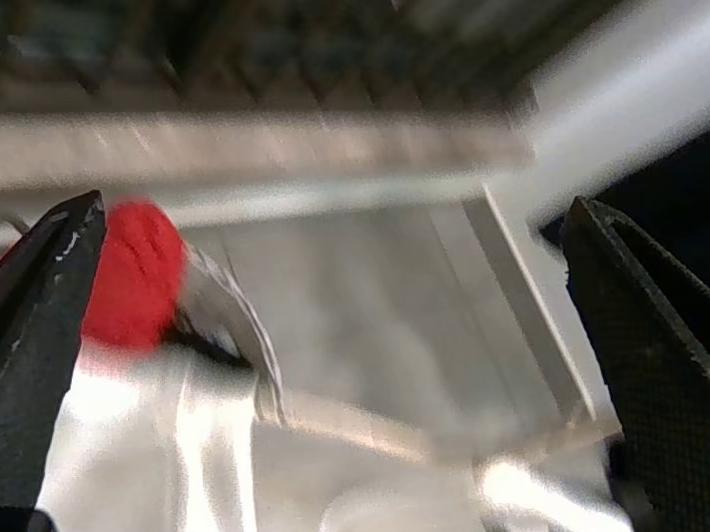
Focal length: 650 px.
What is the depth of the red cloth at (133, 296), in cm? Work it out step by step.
Real size: about 16.5 cm
Edges: (123, 346), (153, 205)
Size in pixels = sqrt((153 - 123)^2 + (346 - 205)^2) = 144 px
Distance = focal length * real size / size in pixels = 650 * 16.5 / 144 = 74.5 cm
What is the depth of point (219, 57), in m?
0.870
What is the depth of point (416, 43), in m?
1.052
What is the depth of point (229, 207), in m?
1.112
